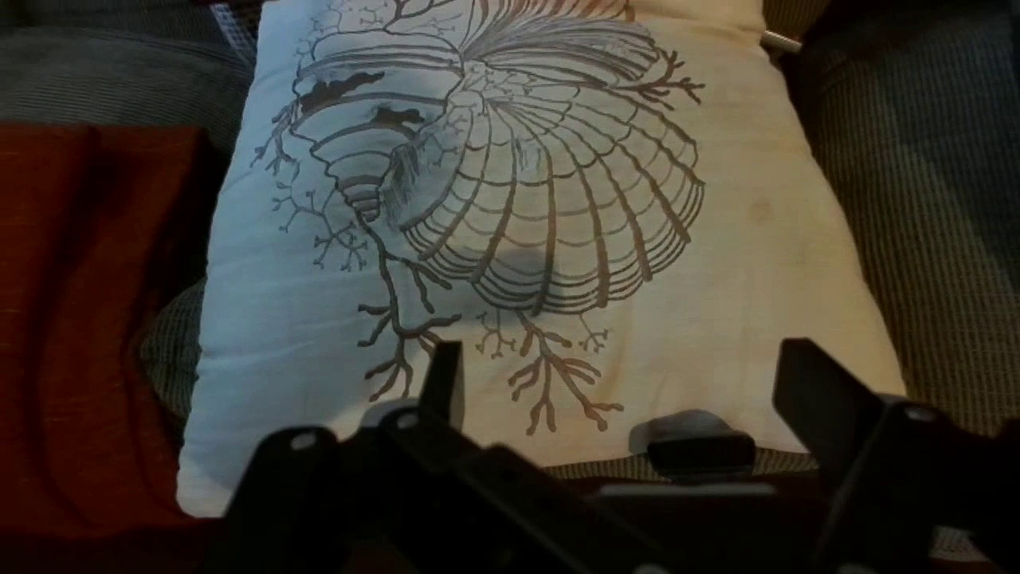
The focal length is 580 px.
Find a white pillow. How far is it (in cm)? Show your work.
Pixel: (526, 186)
Edges: (210, 262), (830, 192)
Apparent size = sqrt((830 - 210)**2 + (262 - 192)**2) = 624 px
True size ~ 37.0 cm
Depth = focal length * true size / apparent size = 580 * 37.0 / 624 = 34.4 cm
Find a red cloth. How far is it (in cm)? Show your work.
Pixel: (107, 194)
Edges: (107, 127), (107, 534)
Apparent size = 534 - 127 = 407 px
True size ~ 36.2 cm
Depth = focal length * true size / apparent size = 580 * 36.2 / 407 = 51.6 cm
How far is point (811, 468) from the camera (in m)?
0.32
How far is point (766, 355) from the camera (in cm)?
30.7
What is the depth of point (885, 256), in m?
0.48
